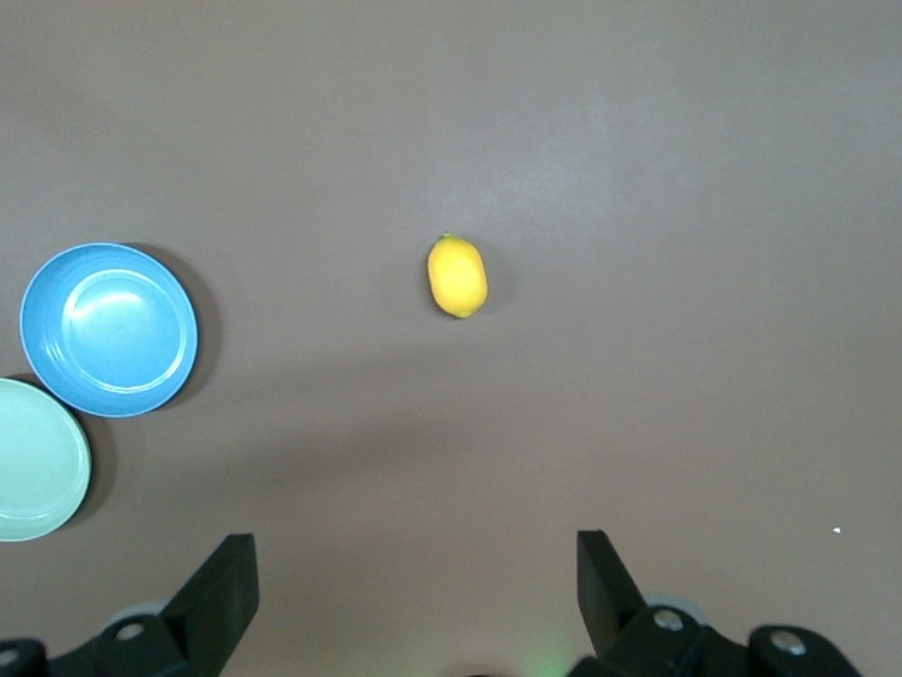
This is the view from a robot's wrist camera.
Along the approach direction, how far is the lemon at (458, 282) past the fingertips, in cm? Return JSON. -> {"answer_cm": 41.9}
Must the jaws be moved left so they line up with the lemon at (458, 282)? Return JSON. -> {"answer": false}
